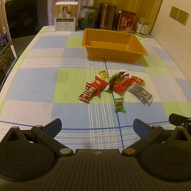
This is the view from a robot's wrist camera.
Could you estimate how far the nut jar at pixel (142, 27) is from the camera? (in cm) 60.9 centimetres
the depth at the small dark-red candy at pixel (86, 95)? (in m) 0.299 metres
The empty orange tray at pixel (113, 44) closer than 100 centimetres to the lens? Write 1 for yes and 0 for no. 1
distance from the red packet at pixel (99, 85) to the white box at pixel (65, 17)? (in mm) 500 millimetres
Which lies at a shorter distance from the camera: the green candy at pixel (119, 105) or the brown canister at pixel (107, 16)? the green candy
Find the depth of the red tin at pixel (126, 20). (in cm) 57.3 centimetres
